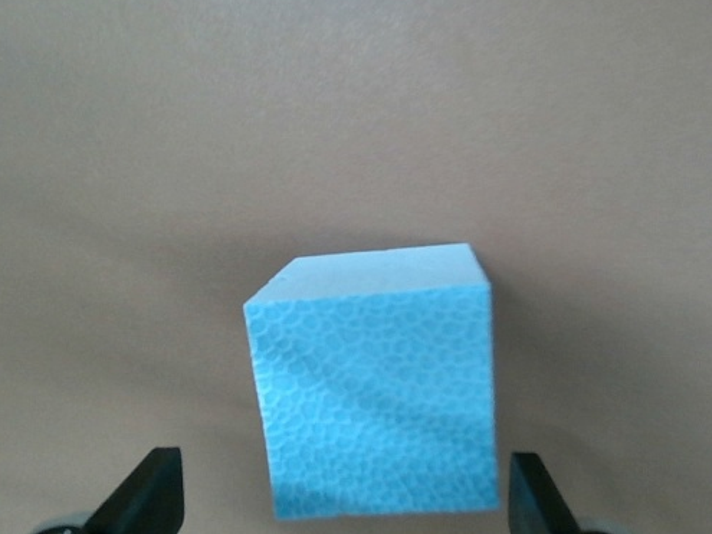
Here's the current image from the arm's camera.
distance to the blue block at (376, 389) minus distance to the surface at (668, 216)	-1.6 inches
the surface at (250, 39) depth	7.2 inches
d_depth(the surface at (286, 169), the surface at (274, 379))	1.9 inches
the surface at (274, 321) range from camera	5.4 inches
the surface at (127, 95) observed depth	7.5 inches
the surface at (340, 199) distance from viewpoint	7.4 inches
